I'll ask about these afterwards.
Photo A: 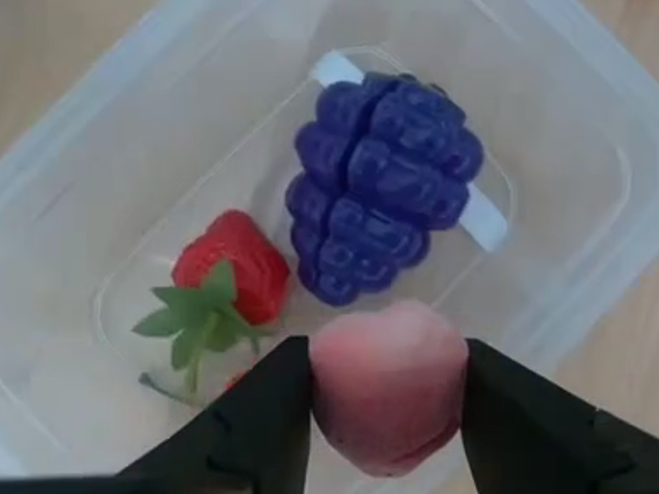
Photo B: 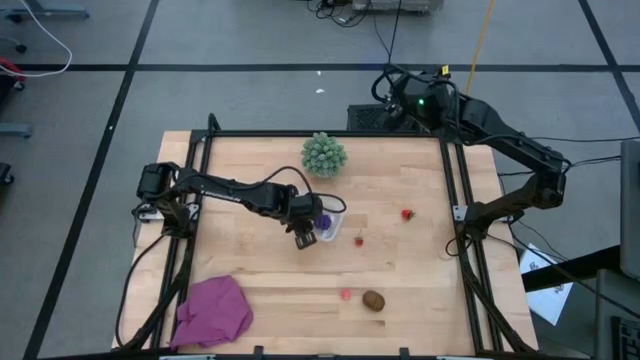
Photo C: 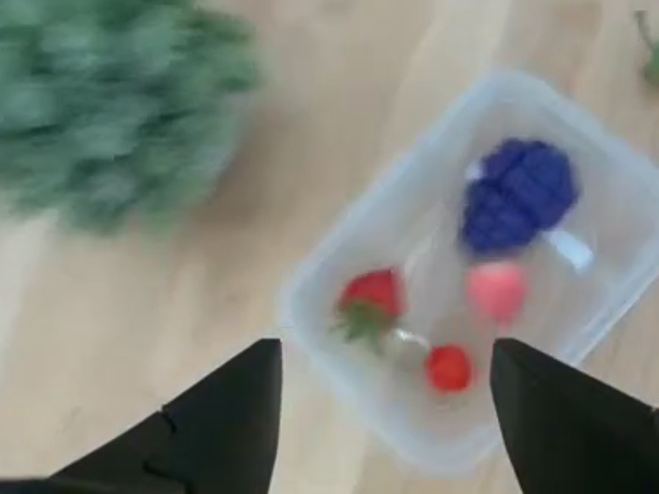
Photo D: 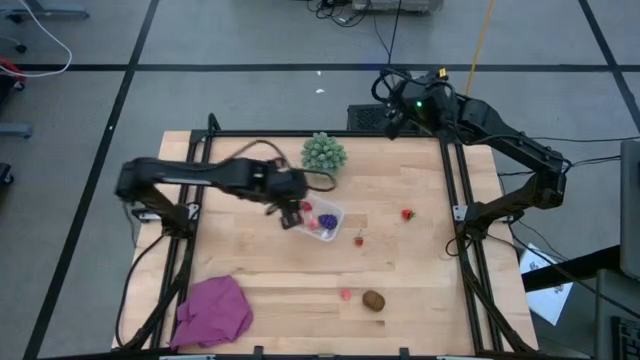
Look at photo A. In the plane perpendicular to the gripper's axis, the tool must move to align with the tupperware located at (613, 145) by 79 mm right and 32 mm up.
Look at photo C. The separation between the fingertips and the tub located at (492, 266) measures 181 mm.
